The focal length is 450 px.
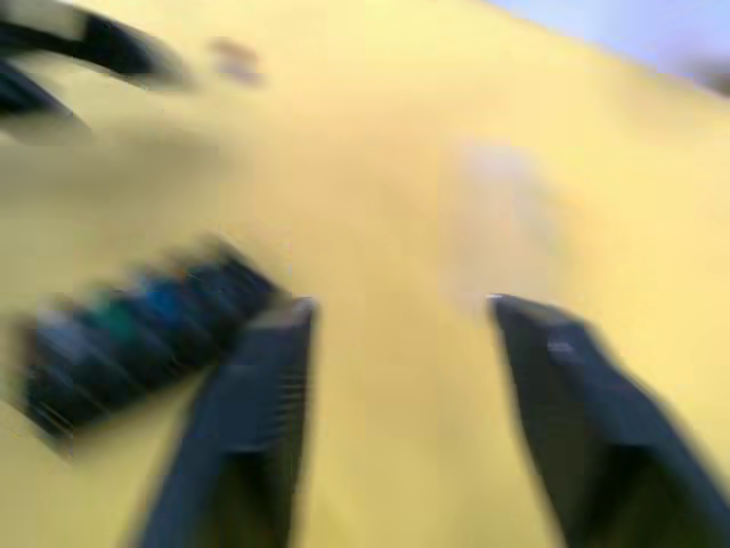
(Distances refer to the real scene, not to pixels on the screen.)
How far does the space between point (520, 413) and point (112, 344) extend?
142 mm

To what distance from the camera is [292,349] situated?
72mm

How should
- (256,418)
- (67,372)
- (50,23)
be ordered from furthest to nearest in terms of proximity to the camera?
(50,23) > (67,372) > (256,418)

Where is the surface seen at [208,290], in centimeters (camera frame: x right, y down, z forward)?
(-6.4, 0.7, 18.2)

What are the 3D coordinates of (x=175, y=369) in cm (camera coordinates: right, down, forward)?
(-7.0, 3.5, 16.5)

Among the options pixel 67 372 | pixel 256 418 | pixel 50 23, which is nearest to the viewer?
pixel 256 418

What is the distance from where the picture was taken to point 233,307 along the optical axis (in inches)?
6.98

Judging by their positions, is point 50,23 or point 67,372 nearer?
point 67,372

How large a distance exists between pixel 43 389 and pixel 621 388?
171mm

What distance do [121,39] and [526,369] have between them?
9.92 inches

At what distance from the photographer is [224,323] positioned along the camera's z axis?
17.3 cm

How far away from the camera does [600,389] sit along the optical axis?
6.3 centimetres

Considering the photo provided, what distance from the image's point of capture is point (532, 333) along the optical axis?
79 mm

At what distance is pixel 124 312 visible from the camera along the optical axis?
16.9 cm

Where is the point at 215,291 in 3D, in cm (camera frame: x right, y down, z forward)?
(-6.1, 0.7, 18.2)

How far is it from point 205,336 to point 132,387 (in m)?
0.03

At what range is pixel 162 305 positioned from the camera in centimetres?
17.3

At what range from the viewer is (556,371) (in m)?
0.07

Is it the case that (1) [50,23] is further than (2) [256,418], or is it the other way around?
(1) [50,23]

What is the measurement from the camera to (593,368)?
66 mm

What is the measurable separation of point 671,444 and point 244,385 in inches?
2.29
